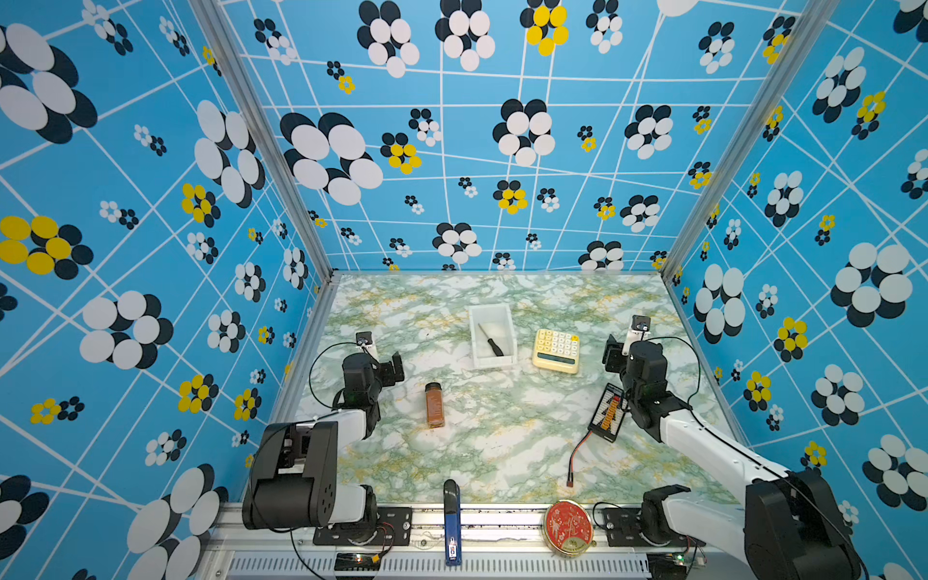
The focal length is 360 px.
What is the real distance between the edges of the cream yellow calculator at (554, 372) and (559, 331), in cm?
12.1
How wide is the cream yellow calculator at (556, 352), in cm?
12.7
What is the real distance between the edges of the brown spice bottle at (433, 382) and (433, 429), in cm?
11.8
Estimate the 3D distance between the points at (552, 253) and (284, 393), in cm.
93.3
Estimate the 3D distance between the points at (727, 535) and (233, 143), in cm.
117.4
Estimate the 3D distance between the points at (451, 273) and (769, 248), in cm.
87.7
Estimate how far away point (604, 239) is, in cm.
116.1
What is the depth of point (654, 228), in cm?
112.5
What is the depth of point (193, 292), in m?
0.699
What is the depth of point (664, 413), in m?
0.610
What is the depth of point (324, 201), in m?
1.057
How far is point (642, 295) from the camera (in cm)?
116.7
